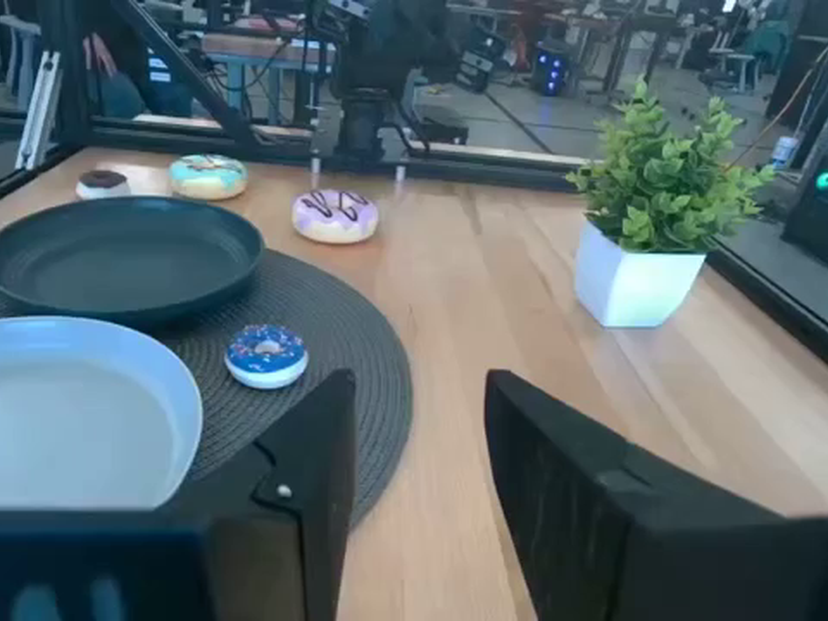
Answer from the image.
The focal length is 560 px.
Query: If the wrist camera were remounted upside down, on which side of the gripper would the tiny blue-iced donut at (264, 356) show up in its photos, right or left?
Result: right
Query: If the tiny blue-iced donut at (264, 356) were shoved to the right across the picture, would it head toward the middle or the edge?
Result: the middle
Query: If a depth image from this camera shows near things brighter, would the small sprinkled donut at (333, 213) appear darker than the tiny blue-iced donut at (264, 356)?
Result: yes
